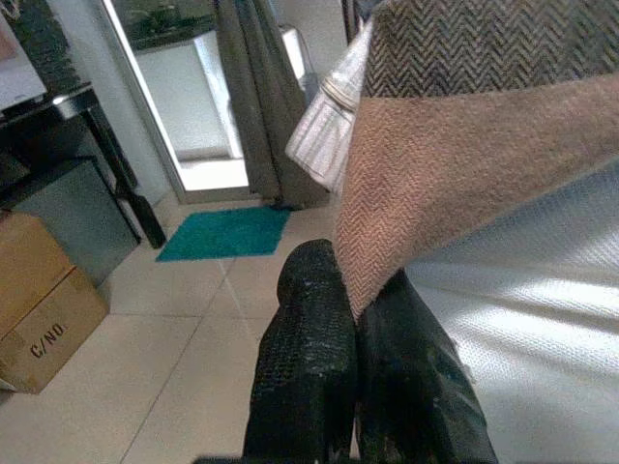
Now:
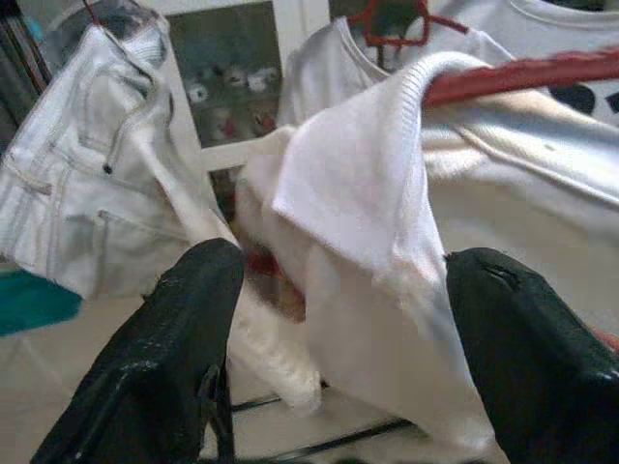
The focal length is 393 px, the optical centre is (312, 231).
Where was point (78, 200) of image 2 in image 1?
hidden
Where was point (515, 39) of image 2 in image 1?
out of view
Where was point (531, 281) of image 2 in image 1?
on the gripper
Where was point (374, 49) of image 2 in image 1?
out of view
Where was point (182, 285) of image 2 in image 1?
on the gripper
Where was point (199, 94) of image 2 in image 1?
hidden
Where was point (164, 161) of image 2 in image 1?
hidden
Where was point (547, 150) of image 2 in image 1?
out of view
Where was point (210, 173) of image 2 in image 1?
hidden
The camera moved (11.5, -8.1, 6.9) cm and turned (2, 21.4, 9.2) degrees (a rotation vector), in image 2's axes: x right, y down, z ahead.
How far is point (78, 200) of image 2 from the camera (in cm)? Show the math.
In image 1: hidden, so can't triangulate
Estimated depth ~ 37.7 cm
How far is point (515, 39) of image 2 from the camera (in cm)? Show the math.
In image 1: out of view, so can't triangulate
Estimated depth ~ 50.9 cm
